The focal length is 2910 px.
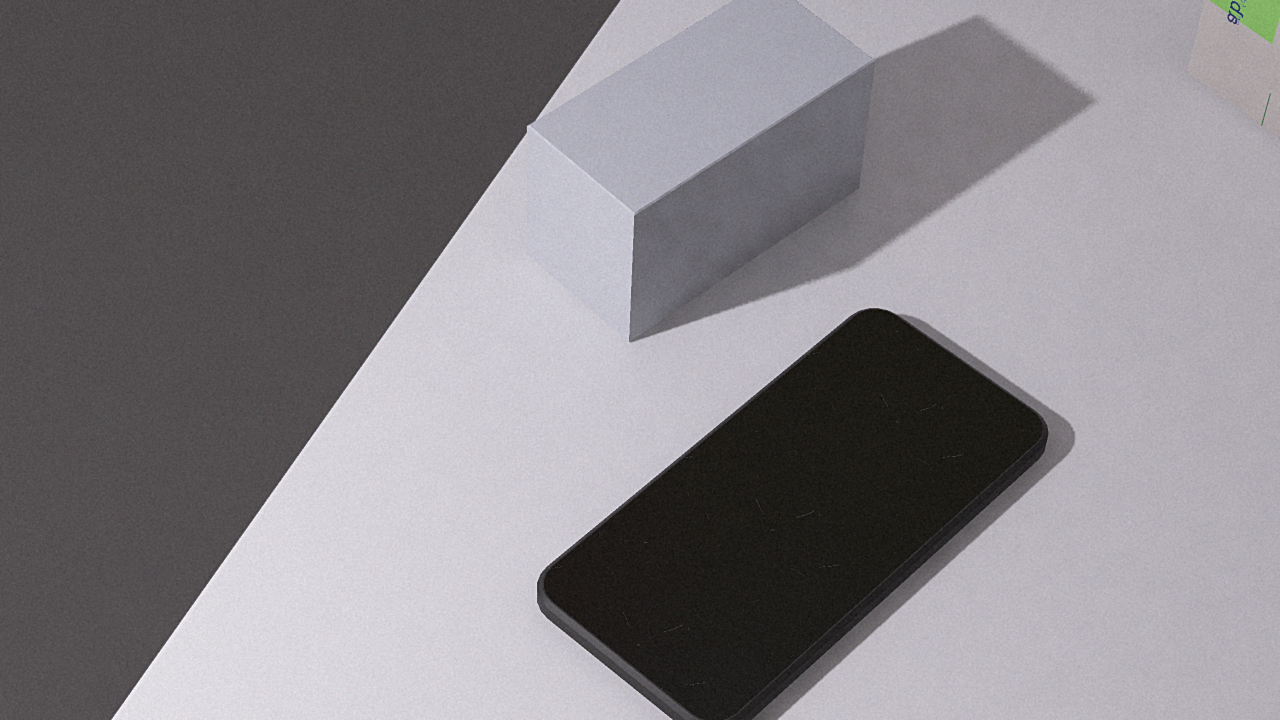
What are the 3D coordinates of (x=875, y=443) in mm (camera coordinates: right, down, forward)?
(70, 25, 868)

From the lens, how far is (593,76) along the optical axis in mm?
976

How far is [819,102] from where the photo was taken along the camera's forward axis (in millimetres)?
893

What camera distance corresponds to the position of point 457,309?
908mm

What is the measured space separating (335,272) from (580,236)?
1038 mm

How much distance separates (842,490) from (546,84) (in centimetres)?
120.2

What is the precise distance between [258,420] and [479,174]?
254 millimetres

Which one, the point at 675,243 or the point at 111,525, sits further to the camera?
the point at 111,525

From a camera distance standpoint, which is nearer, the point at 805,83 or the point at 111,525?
the point at 805,83

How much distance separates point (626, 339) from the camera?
901 mm

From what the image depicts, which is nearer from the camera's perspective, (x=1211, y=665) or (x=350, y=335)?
(x=1211, y=665)

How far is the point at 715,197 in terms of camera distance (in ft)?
2.90

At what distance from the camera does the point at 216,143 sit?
1.98m

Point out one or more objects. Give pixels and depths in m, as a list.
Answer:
- phone [791, 519]: 0.848 m

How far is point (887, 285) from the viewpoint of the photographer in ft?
3.02

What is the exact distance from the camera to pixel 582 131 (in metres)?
0.88

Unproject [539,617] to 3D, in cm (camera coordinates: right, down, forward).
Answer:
(-2.9, 7.4, 83.3)

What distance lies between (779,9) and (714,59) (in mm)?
31
